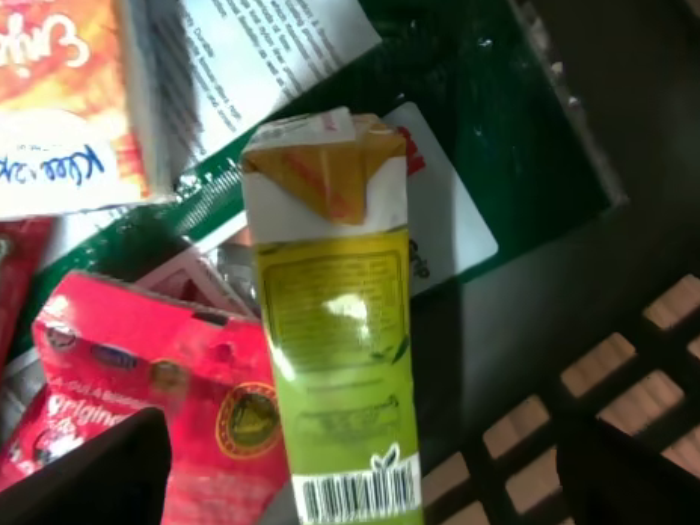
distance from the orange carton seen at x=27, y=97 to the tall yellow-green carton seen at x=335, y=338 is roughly 0.099 m
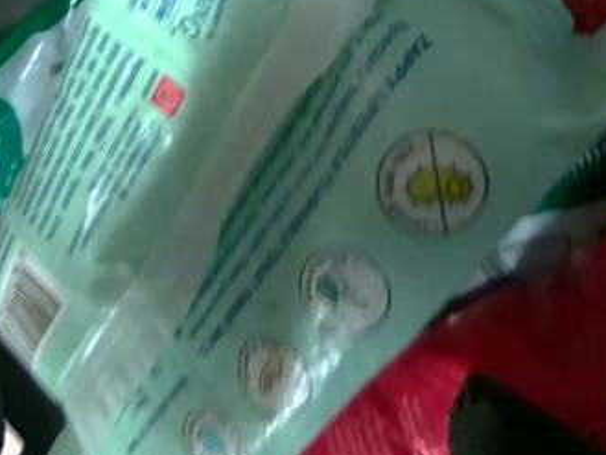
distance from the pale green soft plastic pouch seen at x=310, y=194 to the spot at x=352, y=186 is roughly 0.006 m
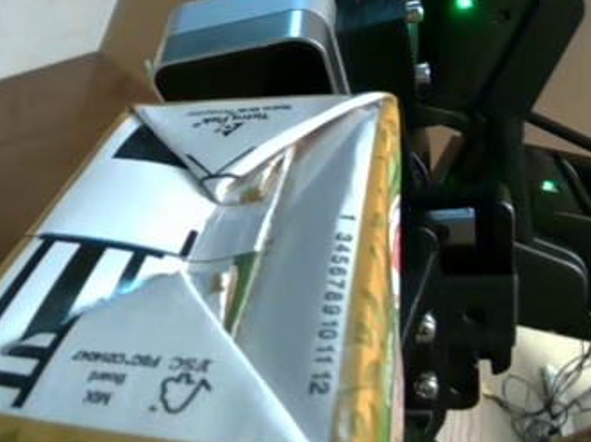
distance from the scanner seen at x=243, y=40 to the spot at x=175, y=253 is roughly 0.078 m
